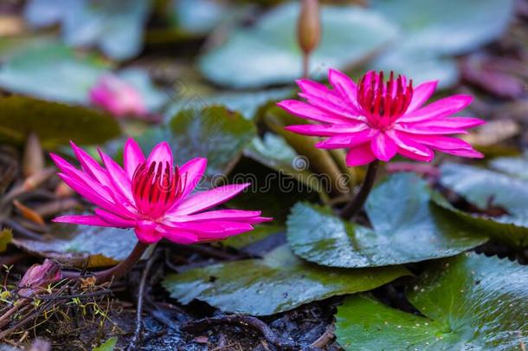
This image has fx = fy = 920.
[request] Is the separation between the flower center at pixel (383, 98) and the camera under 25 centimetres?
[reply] No
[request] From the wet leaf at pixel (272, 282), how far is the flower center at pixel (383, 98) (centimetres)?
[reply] 12.5 centimetres
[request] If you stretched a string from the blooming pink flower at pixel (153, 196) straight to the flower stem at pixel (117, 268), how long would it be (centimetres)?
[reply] 5.7 centimetres
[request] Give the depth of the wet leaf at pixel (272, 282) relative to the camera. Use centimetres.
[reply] 54.0 centimetres
